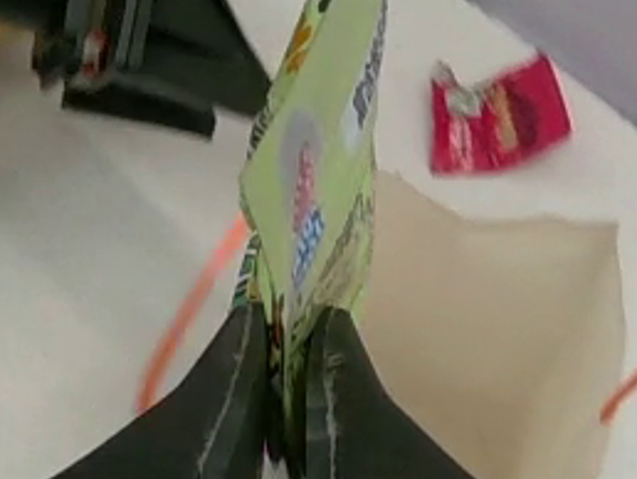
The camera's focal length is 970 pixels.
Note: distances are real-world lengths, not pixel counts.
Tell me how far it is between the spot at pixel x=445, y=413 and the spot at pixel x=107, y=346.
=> Roughly 218 mm.
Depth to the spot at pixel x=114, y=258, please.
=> That's 627 mm.
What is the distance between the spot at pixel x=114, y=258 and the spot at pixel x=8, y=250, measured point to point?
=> Estimated: 68 mm.
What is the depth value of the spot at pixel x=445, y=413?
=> Looks like 496 mm.
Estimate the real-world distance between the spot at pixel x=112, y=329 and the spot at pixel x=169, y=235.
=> Roughly 75 mm in a straight line.
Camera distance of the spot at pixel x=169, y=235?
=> Its depth is about 638 mm.
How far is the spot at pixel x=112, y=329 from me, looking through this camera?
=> It's roughly 599 mm from the lens.
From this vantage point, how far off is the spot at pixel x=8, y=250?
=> Approximately 623 mm.
